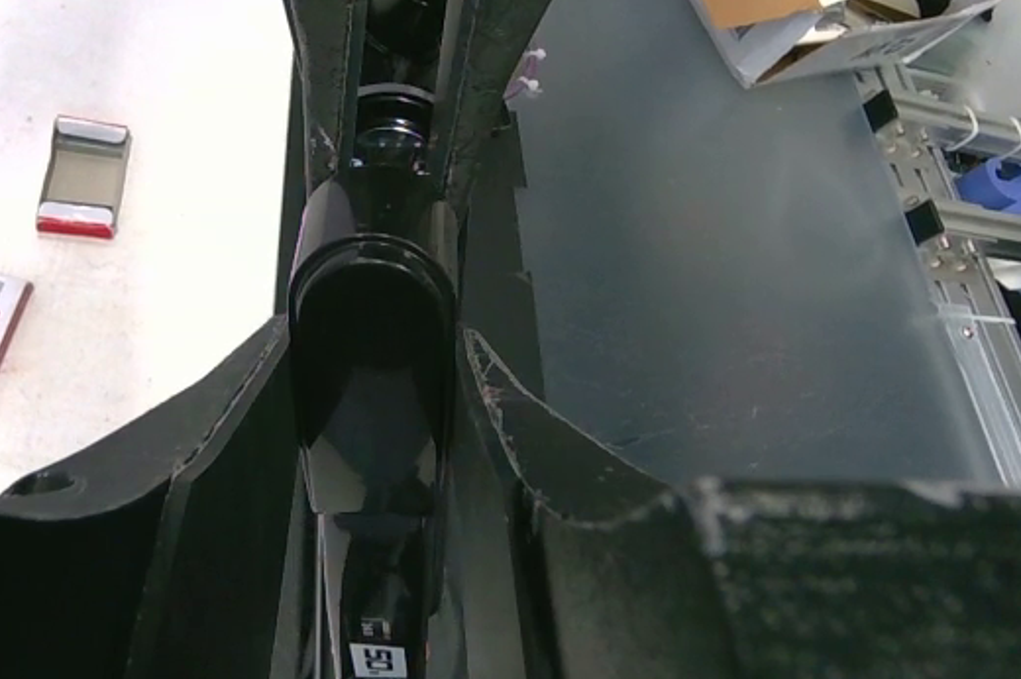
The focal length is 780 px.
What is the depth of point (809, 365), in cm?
54.6
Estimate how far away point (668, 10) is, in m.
0.680
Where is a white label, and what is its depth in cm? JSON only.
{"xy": [376, 662], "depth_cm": 18.4}
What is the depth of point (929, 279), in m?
0.634
